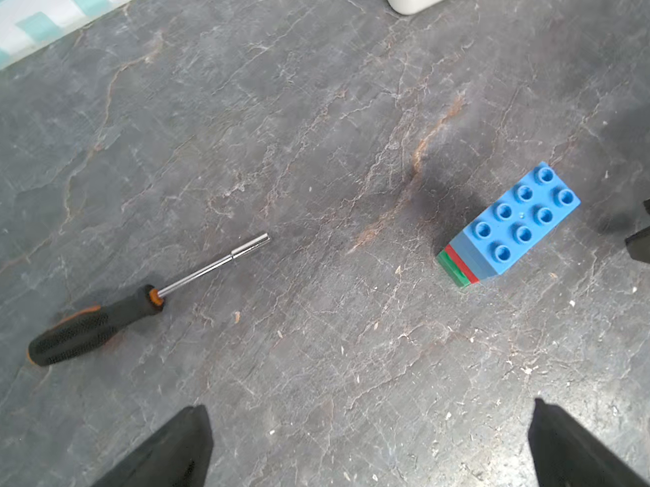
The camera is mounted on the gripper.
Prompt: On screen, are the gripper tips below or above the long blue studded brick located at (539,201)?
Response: below

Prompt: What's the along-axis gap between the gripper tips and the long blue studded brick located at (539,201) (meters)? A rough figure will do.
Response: 0.12m

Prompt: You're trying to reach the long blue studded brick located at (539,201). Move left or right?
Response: right

